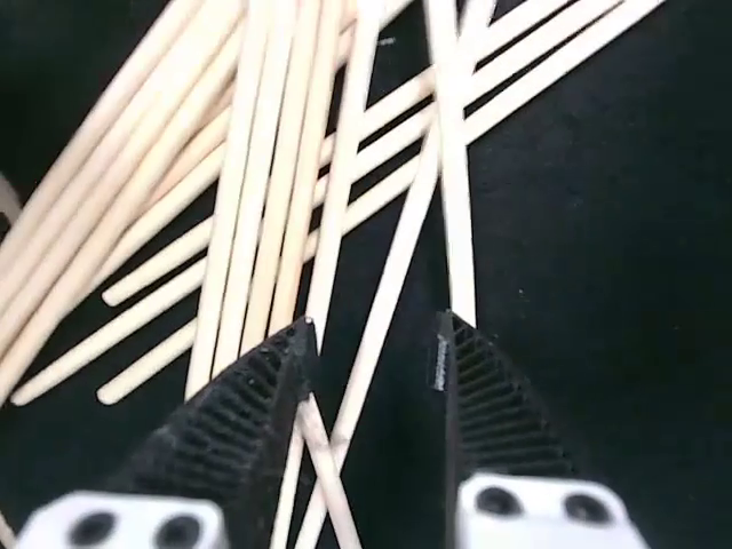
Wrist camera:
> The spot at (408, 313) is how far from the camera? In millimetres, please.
Somewhere near 141 millimetres.
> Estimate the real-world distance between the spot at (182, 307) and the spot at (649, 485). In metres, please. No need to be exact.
0.14 metres or so.
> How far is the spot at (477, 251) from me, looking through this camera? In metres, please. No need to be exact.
Roughly 0.14 metres.
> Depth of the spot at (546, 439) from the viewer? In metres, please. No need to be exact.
The camera is 0.09 metres from the spot at (546, 439).
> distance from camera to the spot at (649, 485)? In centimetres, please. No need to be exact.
The camera is 15 centimetres from the spot at (649, 485).
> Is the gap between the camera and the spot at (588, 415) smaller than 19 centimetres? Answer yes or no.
yes
